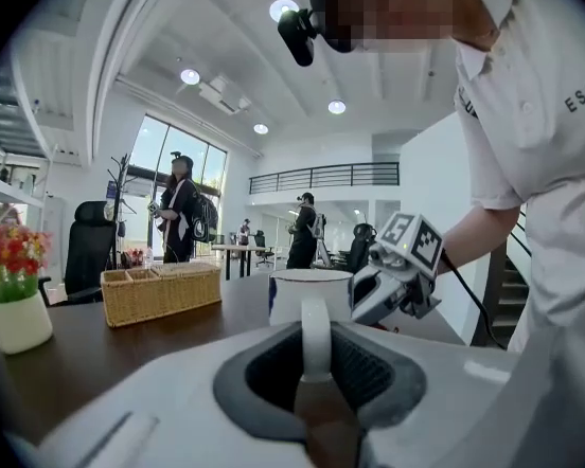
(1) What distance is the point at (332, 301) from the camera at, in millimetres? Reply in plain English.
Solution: Roughly 102 millimeters from the viewpoint.
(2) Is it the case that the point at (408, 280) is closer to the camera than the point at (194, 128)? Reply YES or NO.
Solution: YES
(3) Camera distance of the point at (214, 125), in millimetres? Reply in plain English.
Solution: The point at (214, 125) sits about 4512 millimeters away.
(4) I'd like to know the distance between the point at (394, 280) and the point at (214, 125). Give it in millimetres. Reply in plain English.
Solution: Best guess: 6292 millimeters.
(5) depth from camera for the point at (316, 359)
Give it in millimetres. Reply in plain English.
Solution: It's roughly 82 millimeters from the lens.
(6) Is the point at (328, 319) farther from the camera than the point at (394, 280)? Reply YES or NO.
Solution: NO
